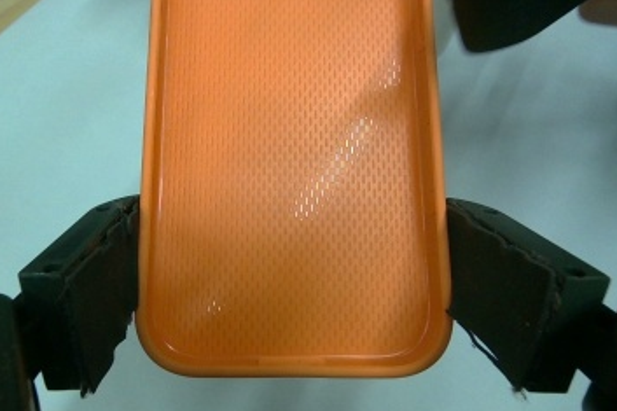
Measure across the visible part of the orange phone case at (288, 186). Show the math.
Actual size ~ 6.9 cm
Edges: (142, 186), (441, 186)
Size in the image = 441 - 142 = 299 px
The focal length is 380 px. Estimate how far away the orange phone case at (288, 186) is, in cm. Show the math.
Distance from the camera = focal length * actual size / size in the image = 380 * 6.9 / 299 = 8.8 cm
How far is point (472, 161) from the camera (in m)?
0.23
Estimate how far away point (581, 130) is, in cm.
22.5
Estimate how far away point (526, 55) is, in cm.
25.4
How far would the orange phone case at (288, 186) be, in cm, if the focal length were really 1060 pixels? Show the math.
Distance from the camera = focal length * actual size / size in the image = 1060 * 6.9 / 299 = 24.5 cm
